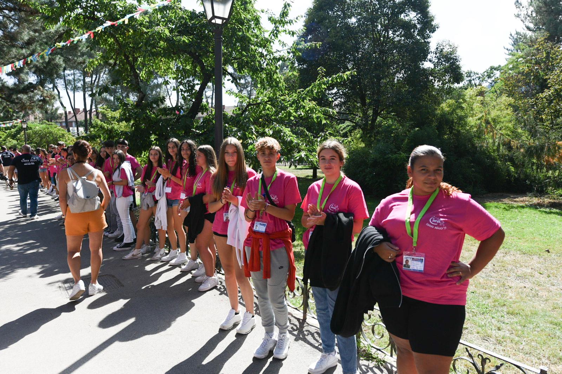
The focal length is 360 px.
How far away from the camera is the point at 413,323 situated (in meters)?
2.27

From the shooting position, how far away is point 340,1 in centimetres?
2056

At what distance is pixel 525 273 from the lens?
668cm

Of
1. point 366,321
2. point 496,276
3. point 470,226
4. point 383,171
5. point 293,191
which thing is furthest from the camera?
point 383,171

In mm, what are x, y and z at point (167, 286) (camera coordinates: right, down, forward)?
(-1674, 1473, 5344)

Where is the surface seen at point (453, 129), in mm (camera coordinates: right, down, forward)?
(9041, -2983, 18953)

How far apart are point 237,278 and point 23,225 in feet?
28.4

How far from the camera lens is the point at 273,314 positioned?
12.1 ft

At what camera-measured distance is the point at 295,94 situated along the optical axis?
9484mm

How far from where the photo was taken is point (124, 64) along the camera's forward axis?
969 centimetres

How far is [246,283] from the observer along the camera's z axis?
3.93m

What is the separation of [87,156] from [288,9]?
734cm

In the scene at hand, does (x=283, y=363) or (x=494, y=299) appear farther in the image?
(x=494, y=299)

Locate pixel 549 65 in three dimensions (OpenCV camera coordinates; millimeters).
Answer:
(13717, -6209, 18500)

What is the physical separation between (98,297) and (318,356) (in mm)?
3199

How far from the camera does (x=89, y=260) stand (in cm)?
654

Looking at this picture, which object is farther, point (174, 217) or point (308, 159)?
point (308, 159)

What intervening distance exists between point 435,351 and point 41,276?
19.6ft

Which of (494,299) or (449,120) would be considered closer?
(494,299)

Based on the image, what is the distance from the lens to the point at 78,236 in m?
4.80

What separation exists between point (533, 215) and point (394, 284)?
13111 mm

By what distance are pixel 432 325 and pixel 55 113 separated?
148 feet

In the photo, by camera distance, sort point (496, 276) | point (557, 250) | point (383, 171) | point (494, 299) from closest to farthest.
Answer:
point (494, 299) < point (496, 276) < point (557, 250) < point (383, 171)
